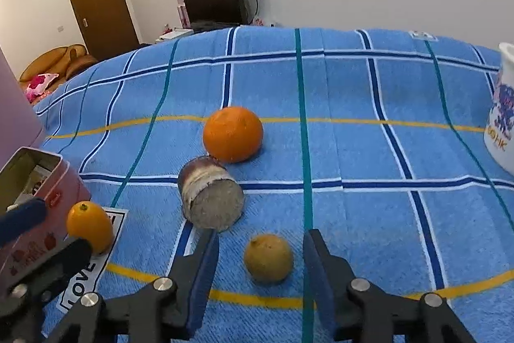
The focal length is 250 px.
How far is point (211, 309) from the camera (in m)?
0.119
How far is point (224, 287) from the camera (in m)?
0.128
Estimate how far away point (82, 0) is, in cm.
251.7
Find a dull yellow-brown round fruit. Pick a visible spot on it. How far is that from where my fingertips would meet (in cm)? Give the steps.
Where the fingertips would meet: pixel (261, 240), depth ≈ 12.9 cm
Dull yellow-brown round fruit: pixel (268, 254), depth ≈ 12.0 cm
Forward = object depth − fingertip depth = 12.0 − 12.9 = -0.9 cm
Right of the fingertips ≈ 0.4 cm
Down from the fingertips ≈ 0.4 cm
Straight-line distance = √(forward² + right² + down²) = √((-0.9)² + 0.4² + 0.4²) = 1.1 cm
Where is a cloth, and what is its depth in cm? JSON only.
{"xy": [403, 202], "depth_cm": 14.6}
